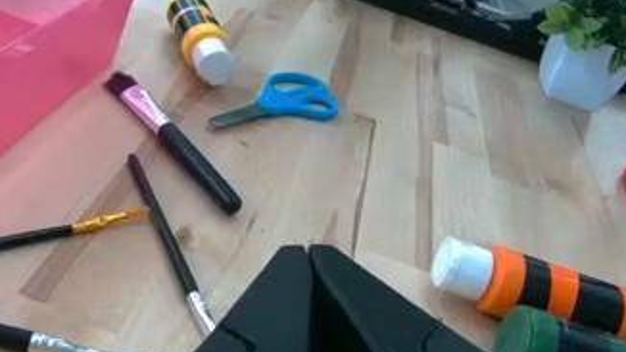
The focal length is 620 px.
I'm wondering whether the cap @ x=461, y=272 is less wide than 6.8 centimeters. Answer in JSON. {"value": true}
What's the camera's distance to the cap @ x=461, y=272 in cm? Answer in JSON. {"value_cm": 30.4}
